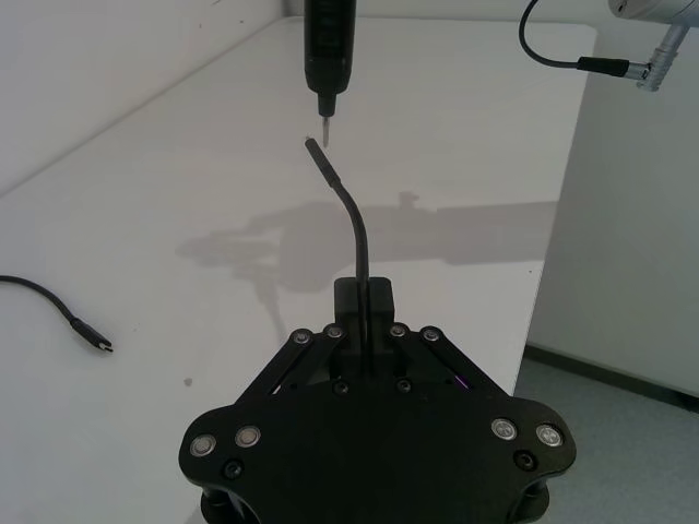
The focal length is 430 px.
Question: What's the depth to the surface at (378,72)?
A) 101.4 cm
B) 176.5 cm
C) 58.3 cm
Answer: C

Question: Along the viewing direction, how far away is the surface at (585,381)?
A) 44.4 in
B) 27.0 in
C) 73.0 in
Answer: A

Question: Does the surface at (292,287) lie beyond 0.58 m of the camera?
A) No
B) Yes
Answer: A

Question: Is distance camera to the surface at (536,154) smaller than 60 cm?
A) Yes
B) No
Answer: A

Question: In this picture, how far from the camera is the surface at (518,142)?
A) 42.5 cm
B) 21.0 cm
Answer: A

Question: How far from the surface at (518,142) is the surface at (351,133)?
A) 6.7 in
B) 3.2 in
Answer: A

